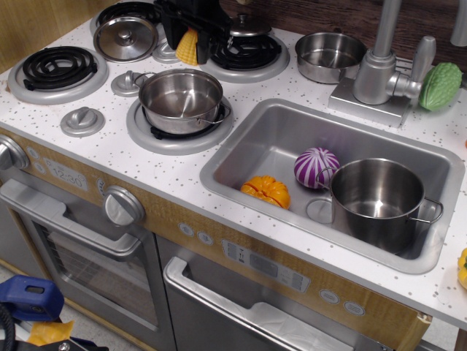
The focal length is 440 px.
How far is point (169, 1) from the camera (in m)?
0.485
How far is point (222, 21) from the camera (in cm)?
46.1
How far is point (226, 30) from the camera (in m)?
0.466
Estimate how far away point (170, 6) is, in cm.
48.6
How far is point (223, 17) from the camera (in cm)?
46.5
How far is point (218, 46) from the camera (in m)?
0.511
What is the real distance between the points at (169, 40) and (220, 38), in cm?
7.4
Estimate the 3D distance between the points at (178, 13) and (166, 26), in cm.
2.2
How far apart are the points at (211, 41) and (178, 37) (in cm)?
6.4
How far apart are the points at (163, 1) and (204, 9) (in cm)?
5.9
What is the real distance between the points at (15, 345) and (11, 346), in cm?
0.2
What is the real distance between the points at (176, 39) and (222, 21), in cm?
8.4
